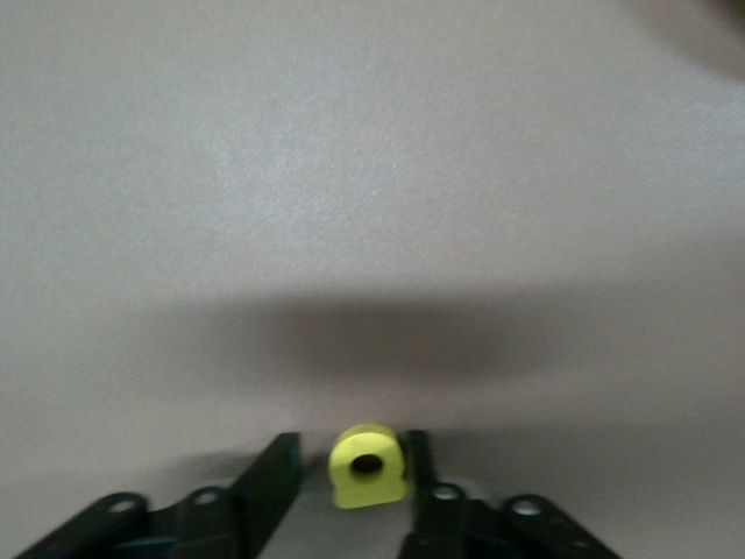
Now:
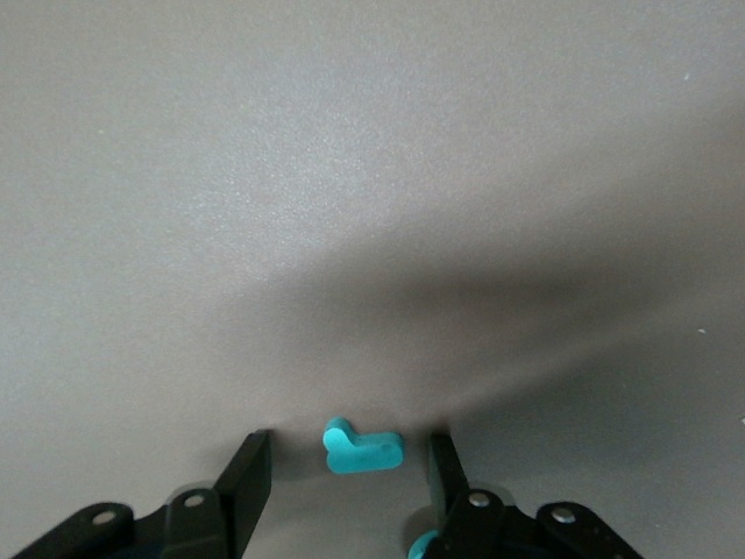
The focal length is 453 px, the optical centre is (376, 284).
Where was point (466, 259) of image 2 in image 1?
[660, 411]
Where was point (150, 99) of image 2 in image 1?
[437, 182]
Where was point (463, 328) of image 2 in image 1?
[638, 470]
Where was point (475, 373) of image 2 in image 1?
[634, 511]
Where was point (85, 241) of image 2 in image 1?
[321, 290]
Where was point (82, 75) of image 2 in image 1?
[379, 137]
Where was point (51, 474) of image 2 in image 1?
hidden
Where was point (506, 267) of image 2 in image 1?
[691, 427]
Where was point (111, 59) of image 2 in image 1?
[413, 133]
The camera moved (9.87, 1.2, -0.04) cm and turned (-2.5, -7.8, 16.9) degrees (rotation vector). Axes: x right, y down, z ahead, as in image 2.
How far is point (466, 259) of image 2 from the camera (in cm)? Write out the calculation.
Same point in image 1: (660, 411)
Lens distortion: small
Without the rotation = (660, 411) rotated by (2.5, 7.8, -16.9) degrees = (777, 297)
Shift in x = 777 - 466 = 311 px
Pixels from centre = 777 - 376 = 401 px
Depth = (focal length × move right - pixels from centre × move ahead) / shift = (453 × 9.87 - 401 × (-0.04)) / 311 = (4471.11 - (-16.04)) / 311 = 4487.15 / 311 = 14.4 cm
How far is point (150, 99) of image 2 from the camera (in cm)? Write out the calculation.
Same point in image 1: (437, 182)
Lens distortion: small
Without the rotation = (437, 182) rotated by (2.5, 7.8, -16.9) degrees = (465, 136)
Shift in x = 465 - 150 = 315 px
Pixels from centre = 465 - 376 = 89 px
Depth = (focal length × move right - pixels from centre × move ahead) / shift = (453 × 9.87 - 89 × (-0.04)) / 315 = (4471.11 - (-3.56)) / 315 = 4474.67 / 315 = 14.2 cm
